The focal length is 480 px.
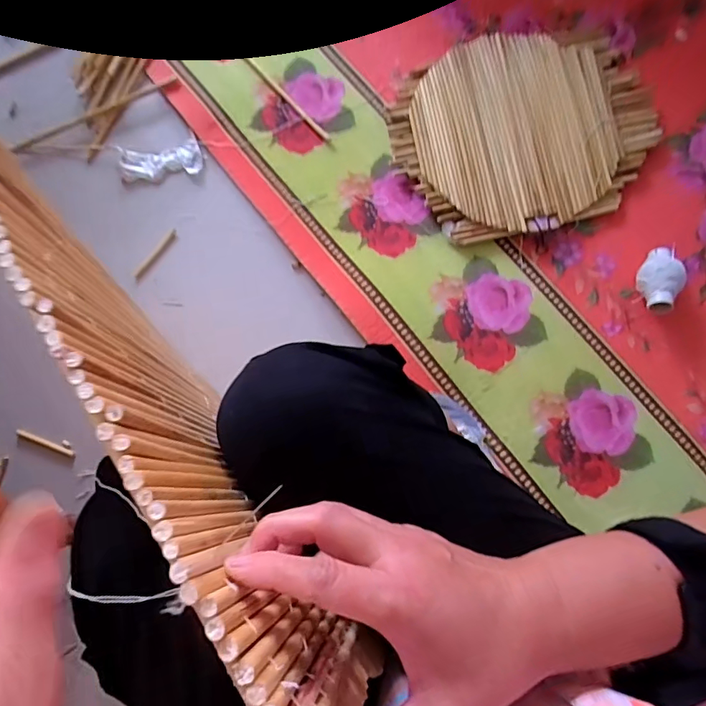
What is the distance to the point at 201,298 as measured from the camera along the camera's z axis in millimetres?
756

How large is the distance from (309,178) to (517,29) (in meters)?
0.442

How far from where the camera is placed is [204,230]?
77.0 cm

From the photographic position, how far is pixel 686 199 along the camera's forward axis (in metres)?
0.743

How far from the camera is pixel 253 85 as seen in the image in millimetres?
799

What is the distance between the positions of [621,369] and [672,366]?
0.069 meters

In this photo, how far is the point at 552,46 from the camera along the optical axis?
0.775 m

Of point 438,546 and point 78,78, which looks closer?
point 438,546

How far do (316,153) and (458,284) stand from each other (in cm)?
31.7

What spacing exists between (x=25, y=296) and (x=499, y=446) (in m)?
0.612

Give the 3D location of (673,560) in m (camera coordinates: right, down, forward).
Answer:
(0.158, 0.103, 0.237)

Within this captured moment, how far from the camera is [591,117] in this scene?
0.743 meters

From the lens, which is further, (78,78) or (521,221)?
(78,78)

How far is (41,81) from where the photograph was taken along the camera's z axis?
807 millimetres

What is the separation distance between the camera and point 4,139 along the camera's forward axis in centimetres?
78.7

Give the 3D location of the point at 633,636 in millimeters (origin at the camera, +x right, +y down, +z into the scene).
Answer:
(130, 132, 223)

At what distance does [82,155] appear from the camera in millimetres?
793

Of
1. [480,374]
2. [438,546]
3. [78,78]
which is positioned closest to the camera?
[438,546]

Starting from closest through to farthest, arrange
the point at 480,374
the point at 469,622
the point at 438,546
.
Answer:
the point at 469,622 → the point at 438,546 → the point at 480,374

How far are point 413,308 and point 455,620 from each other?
1.786ft

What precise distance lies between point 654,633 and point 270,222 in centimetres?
69.0

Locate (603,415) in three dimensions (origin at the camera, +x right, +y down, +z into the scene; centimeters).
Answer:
(36.1, 8.9, 68.9)
